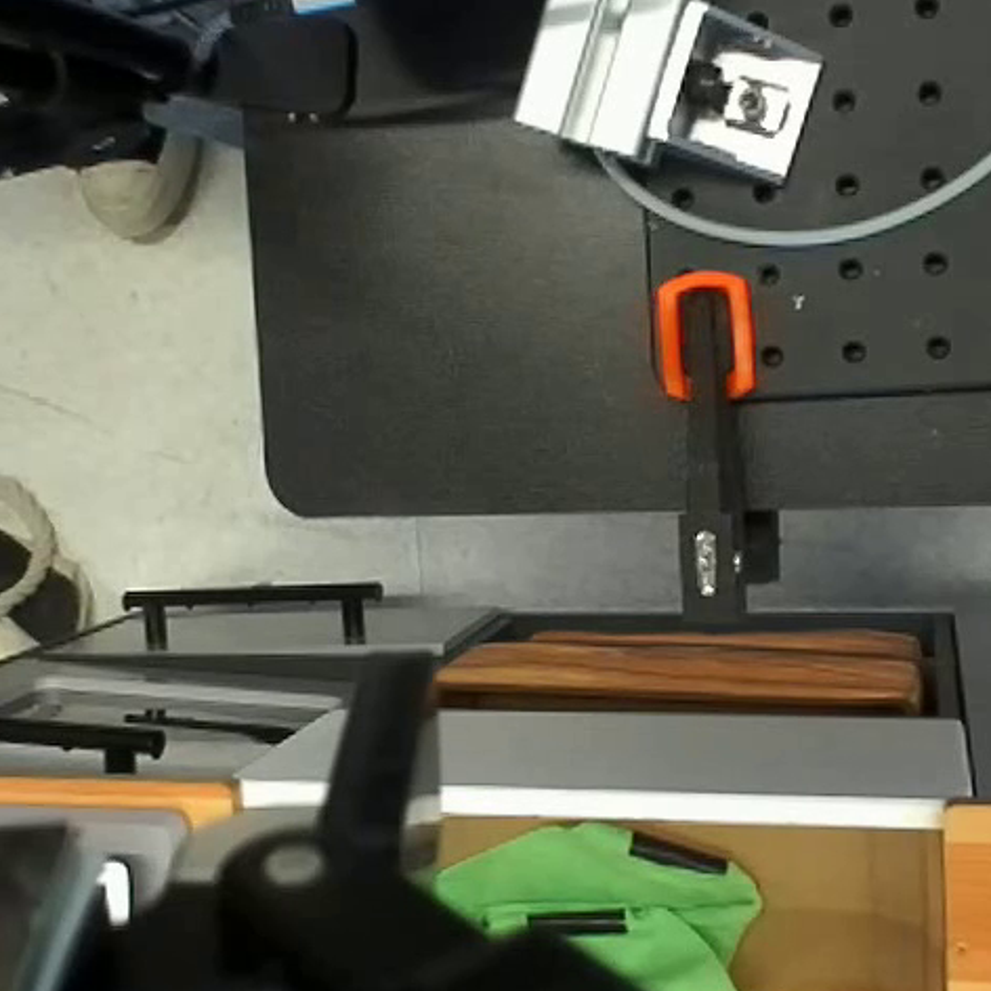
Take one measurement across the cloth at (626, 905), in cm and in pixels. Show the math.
Physical span ≈ 13.4 cm
Endpoints: (494, 848), (735, 952)
Span in pixels = sqrt((735 - 494)^2 + (952 - 848)^2) = 262 px
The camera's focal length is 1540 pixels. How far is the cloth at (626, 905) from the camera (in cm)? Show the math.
Depth = focal length * physical span / span in pixels = 1540 * 13.4 / 262 = 78.8 cm
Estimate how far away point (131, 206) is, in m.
1.328
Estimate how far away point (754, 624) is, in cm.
121.7
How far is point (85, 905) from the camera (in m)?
0.108
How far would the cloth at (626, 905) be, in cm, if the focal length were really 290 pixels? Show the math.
Depth = focal length * physical span / span in pixels = 290 * 13.4 / 262 = 14.8 cm
